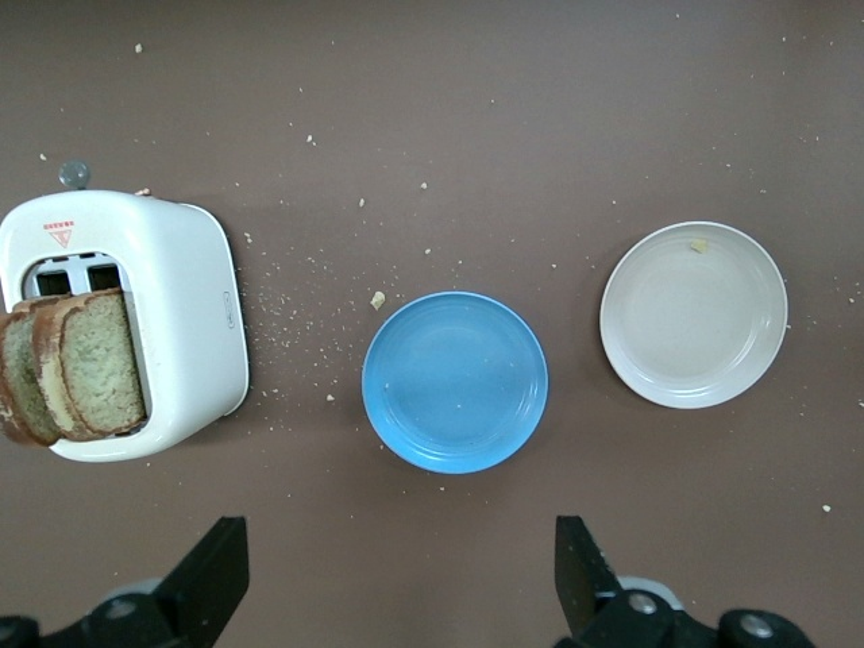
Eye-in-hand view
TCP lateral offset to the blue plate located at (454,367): 3cm to the right
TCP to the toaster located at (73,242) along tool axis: 25cm
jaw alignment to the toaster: 27cm to the left, 11cm up
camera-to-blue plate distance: 57cm
